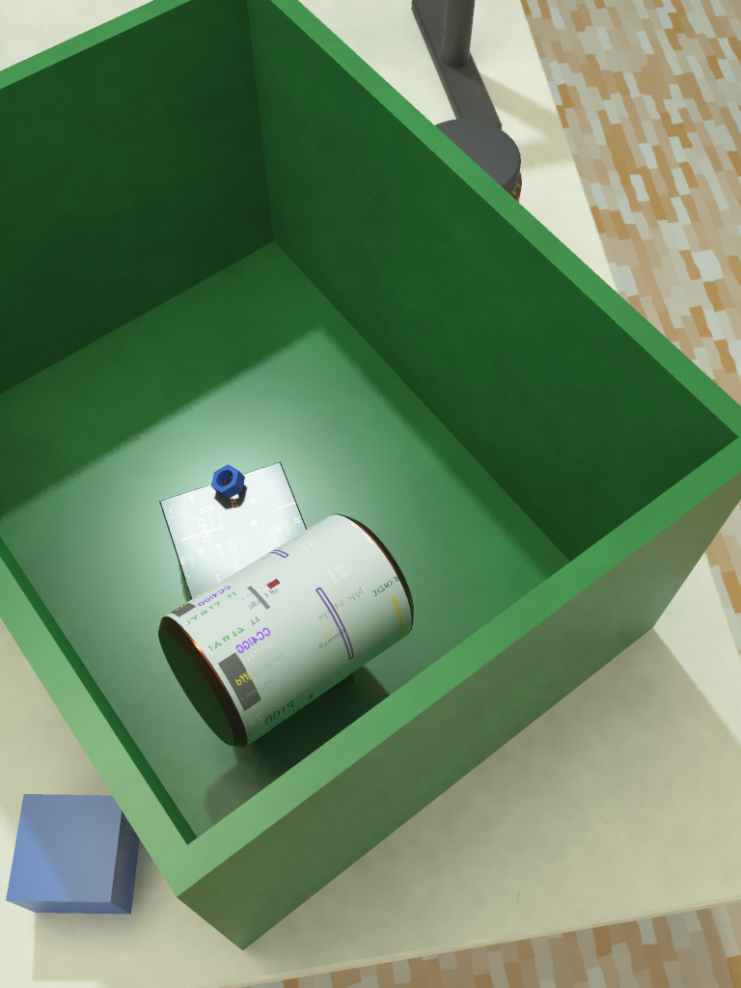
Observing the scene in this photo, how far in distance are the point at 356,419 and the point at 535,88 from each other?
0.35 m

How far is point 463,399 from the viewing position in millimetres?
651

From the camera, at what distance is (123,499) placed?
26.45 inches

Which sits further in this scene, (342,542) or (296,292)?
(296,292)

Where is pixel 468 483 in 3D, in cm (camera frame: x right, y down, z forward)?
(6.4, -0.7, 67.8)

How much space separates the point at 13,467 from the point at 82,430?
50 millimetres

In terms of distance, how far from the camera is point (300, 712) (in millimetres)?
607

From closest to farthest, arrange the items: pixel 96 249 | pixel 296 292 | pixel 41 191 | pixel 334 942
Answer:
pixel 334 942
pixel 41 191
pixel 96 249
pixel 296 292

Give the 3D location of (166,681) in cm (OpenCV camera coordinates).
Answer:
(-12.0, 11.1, 61.5)

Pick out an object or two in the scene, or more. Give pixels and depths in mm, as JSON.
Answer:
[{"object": "nut", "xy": [224, 477], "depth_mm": 602}, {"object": "can", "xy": [287, 628], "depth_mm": 487}]

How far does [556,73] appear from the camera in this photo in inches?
76.57

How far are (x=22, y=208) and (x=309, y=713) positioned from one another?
1.104ft

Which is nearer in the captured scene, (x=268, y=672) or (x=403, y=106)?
(x=268, y=672)

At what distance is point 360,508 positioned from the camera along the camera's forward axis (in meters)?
0.67

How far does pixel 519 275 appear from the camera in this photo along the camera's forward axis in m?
0.52

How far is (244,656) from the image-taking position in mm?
477

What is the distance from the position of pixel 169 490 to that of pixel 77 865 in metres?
0.24

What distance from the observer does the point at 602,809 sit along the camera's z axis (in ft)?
1.92
